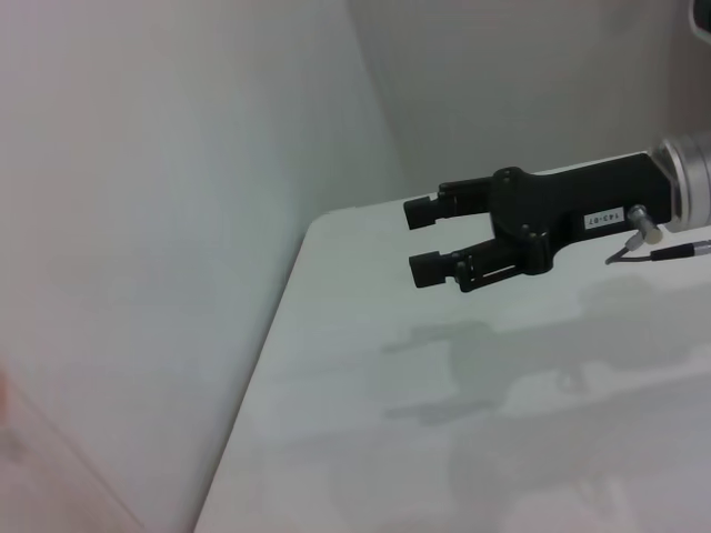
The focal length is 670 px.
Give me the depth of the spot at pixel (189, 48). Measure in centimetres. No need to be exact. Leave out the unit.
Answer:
49
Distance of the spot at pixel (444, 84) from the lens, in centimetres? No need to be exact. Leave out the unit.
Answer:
83
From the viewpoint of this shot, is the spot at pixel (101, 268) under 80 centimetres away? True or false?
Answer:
true
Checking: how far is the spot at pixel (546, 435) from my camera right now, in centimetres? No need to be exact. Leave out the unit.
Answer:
39
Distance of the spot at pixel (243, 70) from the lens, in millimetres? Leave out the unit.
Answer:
572
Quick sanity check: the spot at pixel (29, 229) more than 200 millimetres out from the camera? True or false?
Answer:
true
